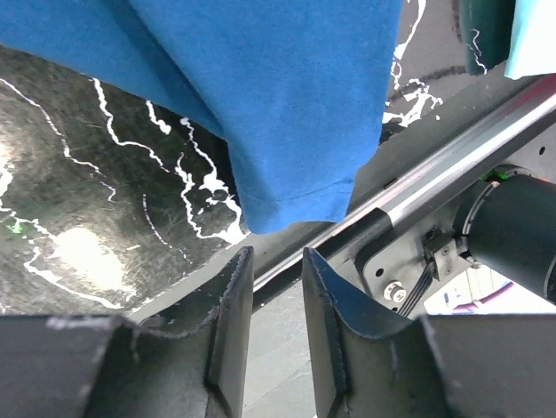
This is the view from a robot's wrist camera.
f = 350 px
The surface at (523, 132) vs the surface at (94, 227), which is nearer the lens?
The surface at (94, 227)
